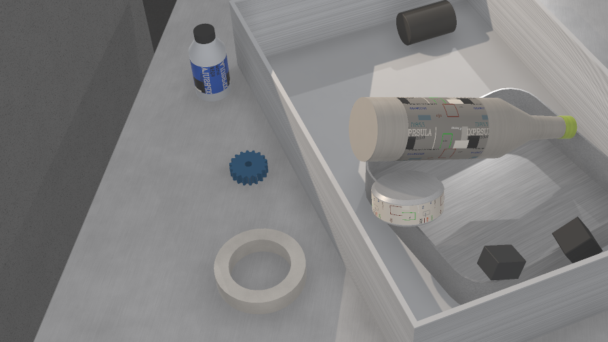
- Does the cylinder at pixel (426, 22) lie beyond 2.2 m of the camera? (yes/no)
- No
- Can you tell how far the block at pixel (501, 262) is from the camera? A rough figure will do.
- About 0.95 m
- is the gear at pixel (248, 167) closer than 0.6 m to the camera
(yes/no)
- No
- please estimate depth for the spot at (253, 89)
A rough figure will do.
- About 1.28 m
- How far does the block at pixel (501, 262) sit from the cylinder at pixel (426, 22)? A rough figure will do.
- About 0.49 m
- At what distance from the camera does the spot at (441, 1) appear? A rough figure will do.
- About 1.34 m
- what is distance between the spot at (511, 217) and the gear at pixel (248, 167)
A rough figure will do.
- About 0.35 m
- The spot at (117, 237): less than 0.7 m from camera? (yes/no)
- No
